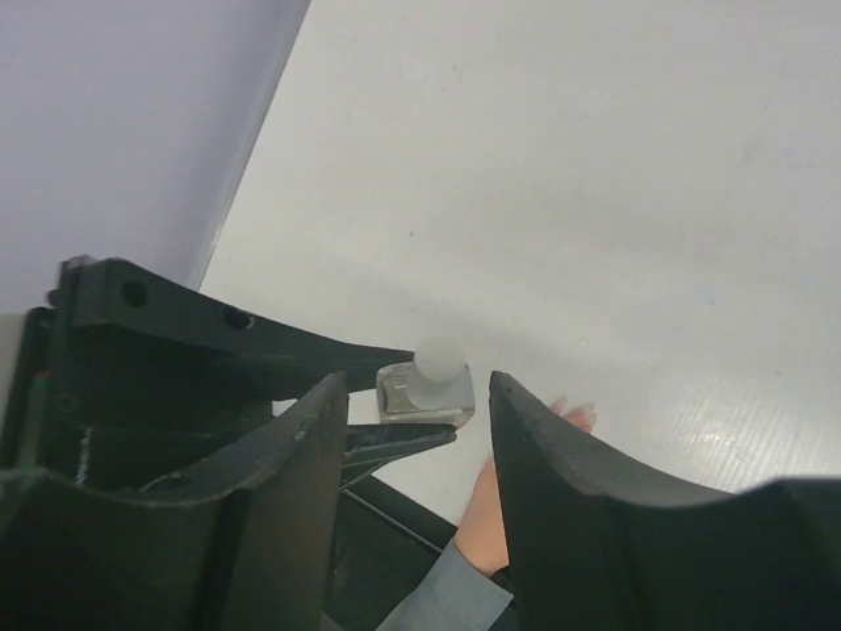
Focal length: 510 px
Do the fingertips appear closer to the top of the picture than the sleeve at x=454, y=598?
Yes
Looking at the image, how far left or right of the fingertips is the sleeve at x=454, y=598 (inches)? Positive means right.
1.2
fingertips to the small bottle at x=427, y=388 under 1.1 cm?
No
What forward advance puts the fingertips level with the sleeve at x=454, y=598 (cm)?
2.1
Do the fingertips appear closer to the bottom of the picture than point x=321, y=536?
No
